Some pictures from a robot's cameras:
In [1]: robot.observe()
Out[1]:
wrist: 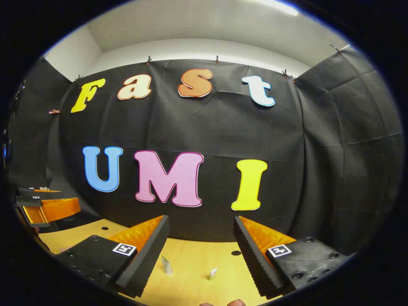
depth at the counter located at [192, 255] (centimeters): 54.4
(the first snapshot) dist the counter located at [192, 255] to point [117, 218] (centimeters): 55.1
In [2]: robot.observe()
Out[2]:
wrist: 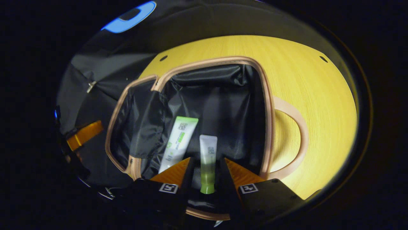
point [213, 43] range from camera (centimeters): 34.6
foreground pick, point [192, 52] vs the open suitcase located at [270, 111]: open suitcase located at [270, 111]
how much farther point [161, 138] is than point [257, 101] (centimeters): 7.4
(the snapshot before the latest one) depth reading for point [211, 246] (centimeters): 64.5
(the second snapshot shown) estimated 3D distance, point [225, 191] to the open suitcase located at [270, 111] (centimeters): 11.4
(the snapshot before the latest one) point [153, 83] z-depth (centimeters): 68.2
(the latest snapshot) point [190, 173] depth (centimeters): 9.9
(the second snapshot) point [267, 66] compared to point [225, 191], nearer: point [225, 191]
